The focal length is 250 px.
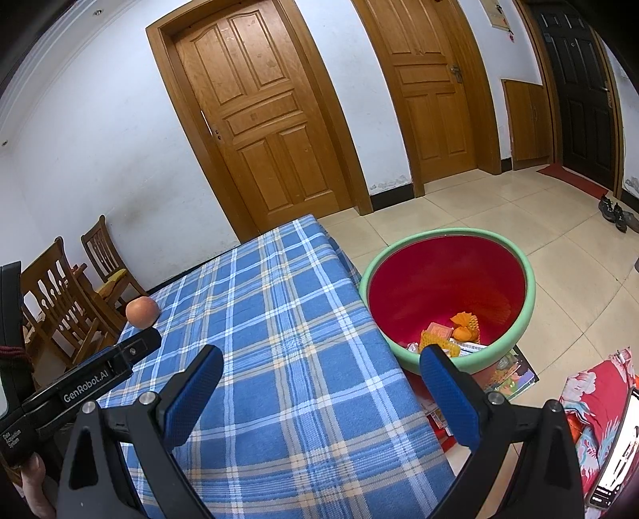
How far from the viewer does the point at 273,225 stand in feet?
6.327

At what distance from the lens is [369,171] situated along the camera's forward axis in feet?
5.101

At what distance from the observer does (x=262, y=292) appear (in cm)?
37.1

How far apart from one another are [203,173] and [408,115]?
4.743 feet

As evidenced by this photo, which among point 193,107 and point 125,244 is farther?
point 125,244

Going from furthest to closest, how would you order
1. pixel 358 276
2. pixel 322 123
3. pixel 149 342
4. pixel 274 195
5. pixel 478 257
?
pixel 274 195 → pixel 322 123 → pixel 358 276 → pixel 478 257 → pixel 149 342

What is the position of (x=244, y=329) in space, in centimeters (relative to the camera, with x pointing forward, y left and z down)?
(31.8, 10.4, 7.1)

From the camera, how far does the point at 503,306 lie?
0.322 meters

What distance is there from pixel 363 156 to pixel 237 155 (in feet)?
2.964

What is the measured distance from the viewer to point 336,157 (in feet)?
5.458

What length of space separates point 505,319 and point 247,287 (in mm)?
439

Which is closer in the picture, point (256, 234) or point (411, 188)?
point (411, 188)

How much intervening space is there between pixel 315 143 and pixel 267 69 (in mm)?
686

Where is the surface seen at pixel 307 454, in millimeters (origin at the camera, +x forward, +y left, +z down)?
(166, 11, 147)

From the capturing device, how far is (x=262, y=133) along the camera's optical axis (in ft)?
4.928

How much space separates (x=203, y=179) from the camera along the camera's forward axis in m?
1.407

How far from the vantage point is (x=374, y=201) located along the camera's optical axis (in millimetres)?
1679
